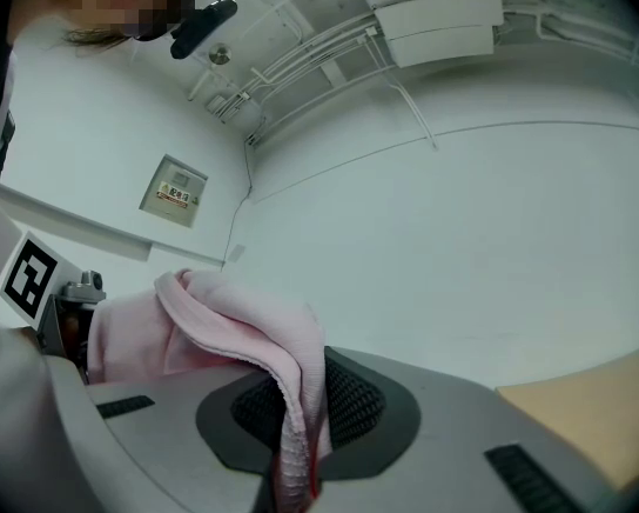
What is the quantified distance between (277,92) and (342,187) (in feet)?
4.295

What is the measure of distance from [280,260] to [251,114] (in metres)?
1.652

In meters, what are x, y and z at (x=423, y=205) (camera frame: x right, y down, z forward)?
(0.554, -0.272, 0.848)

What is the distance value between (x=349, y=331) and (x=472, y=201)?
926mm

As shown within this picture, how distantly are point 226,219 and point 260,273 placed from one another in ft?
2.265

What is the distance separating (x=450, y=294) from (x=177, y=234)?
1.884 meters

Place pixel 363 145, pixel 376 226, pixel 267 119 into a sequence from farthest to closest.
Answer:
pixel 267 119 → pixel 363 145 → pixel 376 226

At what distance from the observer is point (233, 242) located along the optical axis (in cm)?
159.1

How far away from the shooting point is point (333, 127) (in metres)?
1.399

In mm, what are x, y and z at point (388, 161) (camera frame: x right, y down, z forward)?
(446, -612, 1027)

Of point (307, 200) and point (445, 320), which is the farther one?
point (307, 200)

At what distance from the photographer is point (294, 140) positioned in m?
1.671

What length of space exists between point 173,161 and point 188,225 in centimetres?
60.1

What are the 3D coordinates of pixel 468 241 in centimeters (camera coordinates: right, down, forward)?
(69.6, -6.8, 68.9)

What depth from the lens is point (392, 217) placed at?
36.64 inches

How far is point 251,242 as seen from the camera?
159.5 centimetres

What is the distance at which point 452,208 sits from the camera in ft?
2.485

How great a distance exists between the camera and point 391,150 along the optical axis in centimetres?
103.1

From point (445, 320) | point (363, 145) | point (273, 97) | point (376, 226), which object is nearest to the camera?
point (445, 320)

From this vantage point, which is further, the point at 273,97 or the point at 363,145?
the point at 273,97

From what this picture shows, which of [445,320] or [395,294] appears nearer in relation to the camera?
[445,320]

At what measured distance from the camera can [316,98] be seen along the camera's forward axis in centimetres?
139.5

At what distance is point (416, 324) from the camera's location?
734mm
